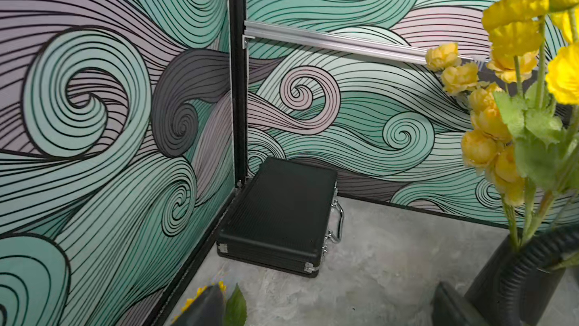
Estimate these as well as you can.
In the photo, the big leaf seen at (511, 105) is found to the right of the gripper.
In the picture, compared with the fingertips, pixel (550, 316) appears lower.
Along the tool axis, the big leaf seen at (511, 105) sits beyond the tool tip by 20.1 centimeters.
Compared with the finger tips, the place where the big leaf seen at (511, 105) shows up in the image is higher.
